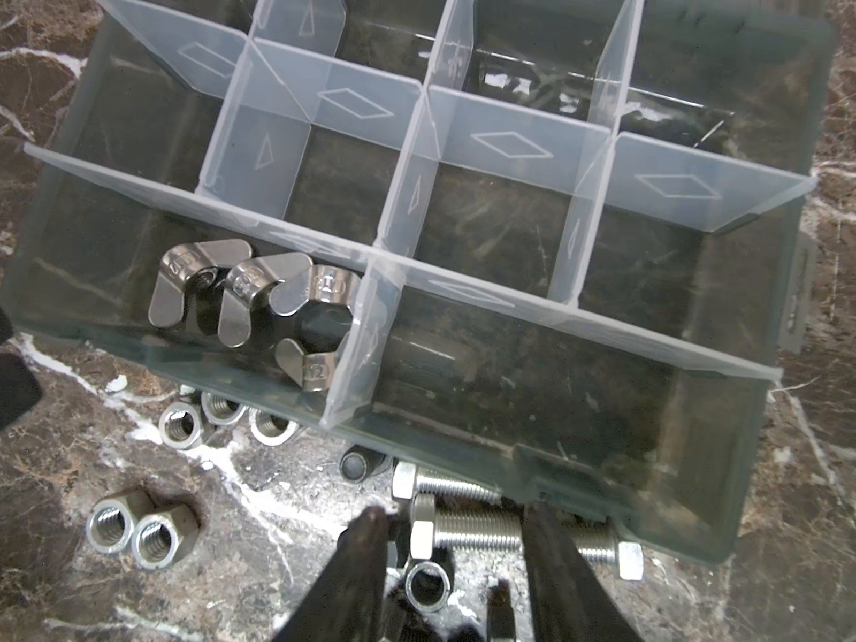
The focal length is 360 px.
Query: What lateral offset do the fingertips have to make up to be aligned with the small silver nut seen at (120, 511)?
Result: Left by 16.8 centimetres
Query: What forward distance along the gripper's pointing direction separates the fingertips from the small silver nut seen at (120, 511)?
Result: 6.1 centimetres
